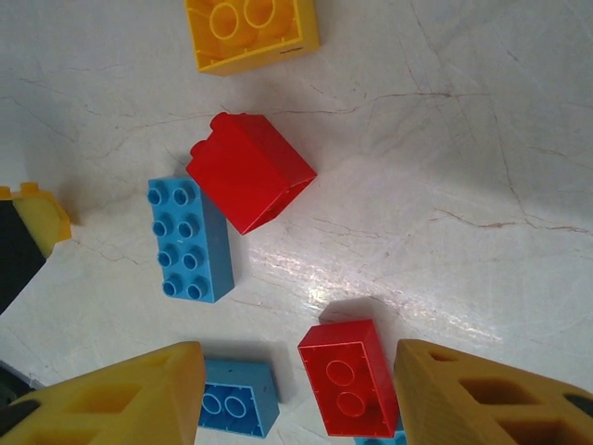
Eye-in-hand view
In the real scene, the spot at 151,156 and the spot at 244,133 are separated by 0.084 meters, point to point.
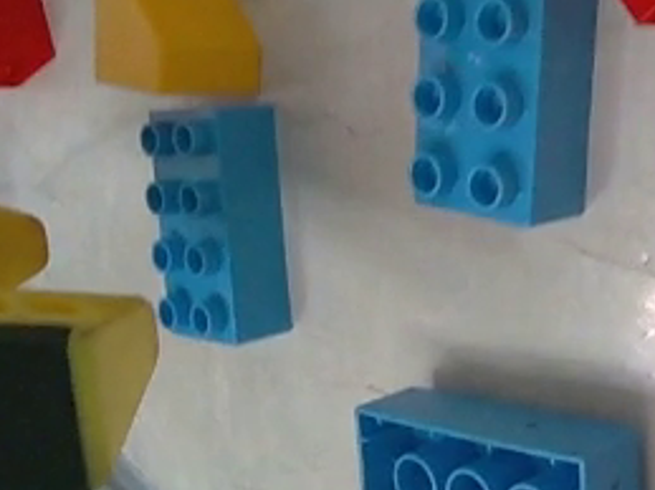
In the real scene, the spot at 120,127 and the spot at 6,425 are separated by 0.164 meters, point to point.
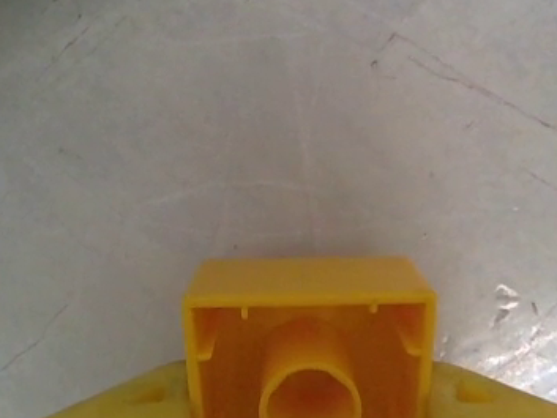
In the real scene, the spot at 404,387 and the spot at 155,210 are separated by 0.048 meters, point to point.
